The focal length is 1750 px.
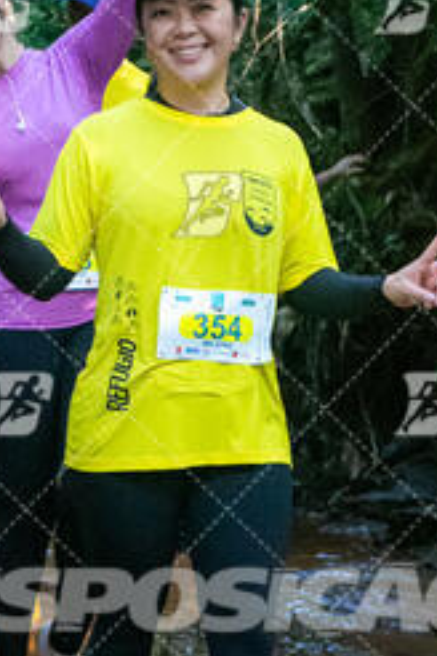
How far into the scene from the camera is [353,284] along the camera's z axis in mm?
4005

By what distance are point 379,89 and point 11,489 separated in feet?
14.9

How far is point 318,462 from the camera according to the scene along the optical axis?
360 inches

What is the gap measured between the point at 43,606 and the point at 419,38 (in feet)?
11.6

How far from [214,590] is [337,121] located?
5875 mm

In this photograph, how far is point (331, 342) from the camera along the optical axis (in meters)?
9.00

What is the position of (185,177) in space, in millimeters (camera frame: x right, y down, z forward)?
(-76, -340, 3989)

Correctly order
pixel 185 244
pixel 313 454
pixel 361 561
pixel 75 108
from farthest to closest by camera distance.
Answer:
1. pixel 313 454
2. pixel 361 561
3. pixel 75 108
4. pixel 185 244

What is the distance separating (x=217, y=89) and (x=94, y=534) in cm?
108

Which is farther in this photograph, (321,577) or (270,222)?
(321,577)

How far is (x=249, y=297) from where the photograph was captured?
400cm

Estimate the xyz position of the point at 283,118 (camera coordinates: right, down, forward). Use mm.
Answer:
(353, -1127, 9555)

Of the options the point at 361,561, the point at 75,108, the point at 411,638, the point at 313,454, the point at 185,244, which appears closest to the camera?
the point at 185,244

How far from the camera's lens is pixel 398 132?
29.1ft

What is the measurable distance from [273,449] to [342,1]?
5412 millimetres

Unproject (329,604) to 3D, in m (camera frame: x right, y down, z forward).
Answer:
(0.44, 1.11, 6.95)

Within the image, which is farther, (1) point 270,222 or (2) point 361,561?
(2) point 361,561

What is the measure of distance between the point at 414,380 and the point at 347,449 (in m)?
0.57

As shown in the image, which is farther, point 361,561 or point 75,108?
point 361,561

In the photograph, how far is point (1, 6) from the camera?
5219 mm

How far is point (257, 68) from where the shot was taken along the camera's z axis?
937 centimetres

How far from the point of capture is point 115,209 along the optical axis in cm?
400

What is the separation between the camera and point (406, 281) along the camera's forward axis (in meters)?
3.64
